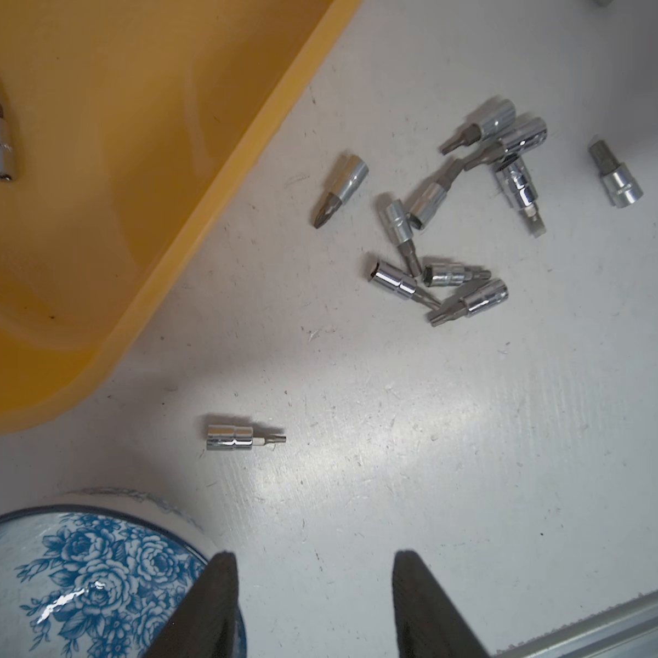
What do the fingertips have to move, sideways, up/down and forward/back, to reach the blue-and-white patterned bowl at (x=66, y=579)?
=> left: 9.8 cm / down: 7.9 cm / forward: 4.1 cm
